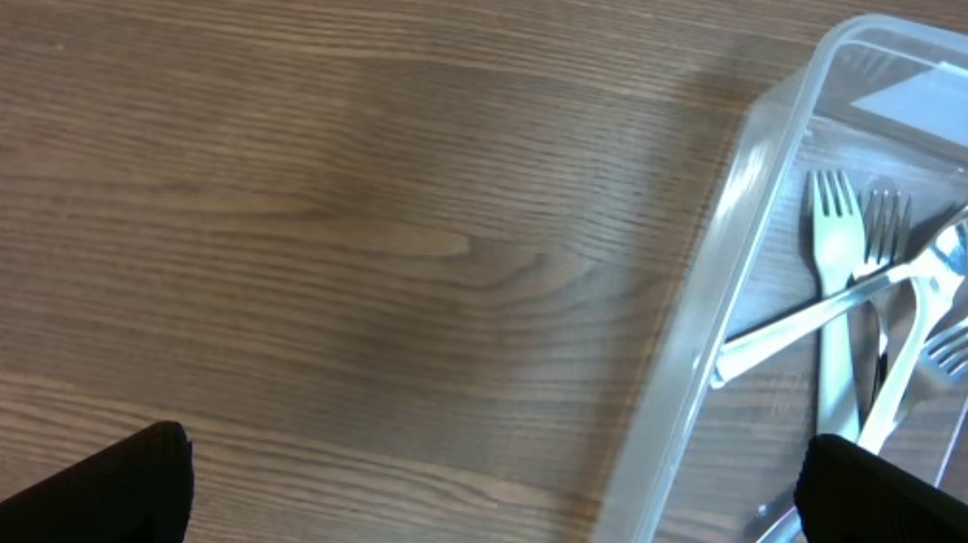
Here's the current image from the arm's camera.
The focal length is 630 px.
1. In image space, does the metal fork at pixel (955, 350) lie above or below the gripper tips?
Above
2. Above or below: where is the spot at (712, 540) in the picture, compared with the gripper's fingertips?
Below
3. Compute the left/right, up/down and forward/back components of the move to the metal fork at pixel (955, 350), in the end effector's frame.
23.8 centimeters right, 12.5 centimeters down and 19.4 centimeters forward
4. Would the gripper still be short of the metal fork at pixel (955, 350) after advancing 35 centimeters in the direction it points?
Nope
